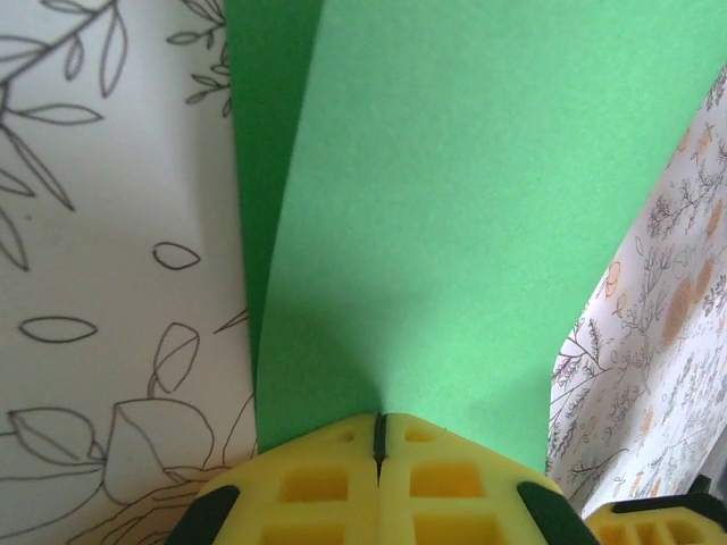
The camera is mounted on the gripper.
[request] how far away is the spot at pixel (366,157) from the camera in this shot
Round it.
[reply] 7 centimeters
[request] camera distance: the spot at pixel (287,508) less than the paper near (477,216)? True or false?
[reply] true
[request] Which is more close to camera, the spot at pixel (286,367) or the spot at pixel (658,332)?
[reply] the spot at pixel (286,367)
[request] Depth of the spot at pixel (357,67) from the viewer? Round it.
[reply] 6 centimeters
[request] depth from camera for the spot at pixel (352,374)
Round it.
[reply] 8 centimeters
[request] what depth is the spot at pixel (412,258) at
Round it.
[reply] 8 centimeters
